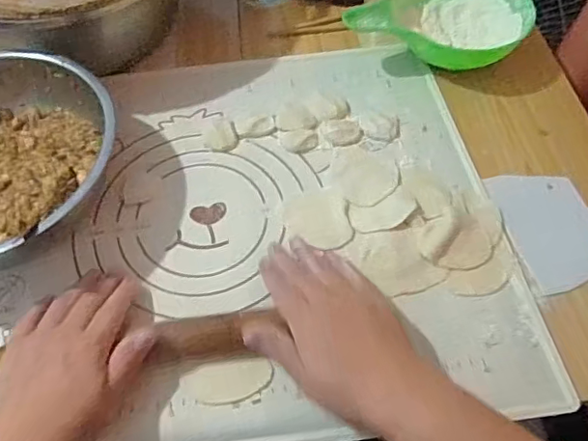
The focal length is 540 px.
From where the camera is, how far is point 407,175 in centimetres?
52.7

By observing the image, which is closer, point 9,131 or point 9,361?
point 9,361

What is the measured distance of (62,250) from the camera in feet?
1.55

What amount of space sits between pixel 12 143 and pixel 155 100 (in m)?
0.15

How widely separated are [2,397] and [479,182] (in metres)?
0.43

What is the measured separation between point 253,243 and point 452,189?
19.3 centimetres

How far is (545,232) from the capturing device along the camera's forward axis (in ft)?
1.66

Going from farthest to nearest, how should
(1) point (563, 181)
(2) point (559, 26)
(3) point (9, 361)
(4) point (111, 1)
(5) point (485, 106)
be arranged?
(2) point (559, 26) > (5) point (485, 106) > (1) point (563, 181) > (4) point (111, 1) > (3) point (9, 361)

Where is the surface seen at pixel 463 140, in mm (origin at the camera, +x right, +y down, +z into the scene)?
(168, -82, 556)

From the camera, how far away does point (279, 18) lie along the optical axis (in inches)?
25.35

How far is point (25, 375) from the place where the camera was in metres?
0.36

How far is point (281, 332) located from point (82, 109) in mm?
302

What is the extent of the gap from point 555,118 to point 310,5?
1.004 feet

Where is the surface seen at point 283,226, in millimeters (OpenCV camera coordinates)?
(-11, 4, 493)

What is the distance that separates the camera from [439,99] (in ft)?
1.91

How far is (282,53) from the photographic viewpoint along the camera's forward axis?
61.6cm

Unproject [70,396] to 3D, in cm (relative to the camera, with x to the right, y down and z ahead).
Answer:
(-14.6, 11.4, 35.2)

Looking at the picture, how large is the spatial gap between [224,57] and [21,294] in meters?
0.34

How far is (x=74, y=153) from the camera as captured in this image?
501 millimetres

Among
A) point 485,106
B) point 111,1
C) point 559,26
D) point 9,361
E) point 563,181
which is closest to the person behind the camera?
point 9,361

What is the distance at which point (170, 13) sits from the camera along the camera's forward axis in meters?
0.61

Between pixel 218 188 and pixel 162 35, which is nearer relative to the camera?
pixel 218 188

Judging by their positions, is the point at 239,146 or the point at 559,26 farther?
the point at 559,26
